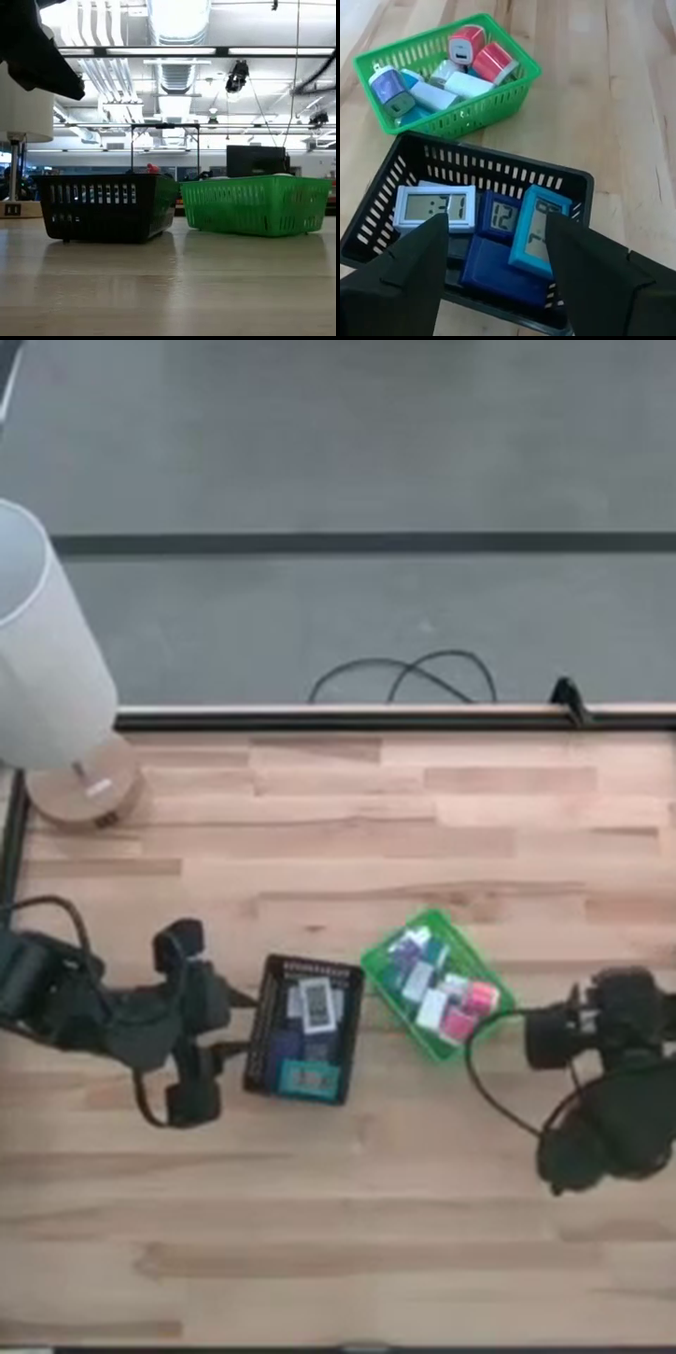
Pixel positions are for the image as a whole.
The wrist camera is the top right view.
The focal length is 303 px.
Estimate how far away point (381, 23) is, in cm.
42.0
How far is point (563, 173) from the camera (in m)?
0.22
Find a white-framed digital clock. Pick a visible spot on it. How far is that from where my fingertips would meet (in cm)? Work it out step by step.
Where the fingertips would meet: at (499, 223), depth ≈ 11.0 cm
White-framed digital clock: at (436, 206), depth ≈ 23.7 cm
Forward = object depth − fingertip depth = 23.7 − 11.0 = 12.7 cm
Right of the fingertips ≈ -3.7 cm
Down from the fingertips ≈ 0.8 cm
Distance = √(forward² + right² + down²) = √(12.7² + (-3.7)² + 0.8²) = 13.3 cm
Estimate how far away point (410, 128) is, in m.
0.25
